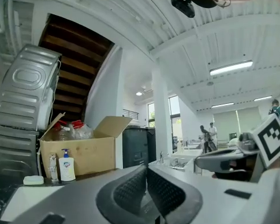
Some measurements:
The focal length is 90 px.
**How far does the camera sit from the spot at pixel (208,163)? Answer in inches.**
5.1in

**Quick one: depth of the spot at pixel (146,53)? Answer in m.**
1.559m

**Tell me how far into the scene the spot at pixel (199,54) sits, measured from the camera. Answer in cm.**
162.4cm

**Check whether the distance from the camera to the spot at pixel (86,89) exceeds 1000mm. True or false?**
true

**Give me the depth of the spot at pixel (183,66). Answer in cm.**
210.4cm

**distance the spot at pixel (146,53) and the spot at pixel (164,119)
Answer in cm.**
132.2cm

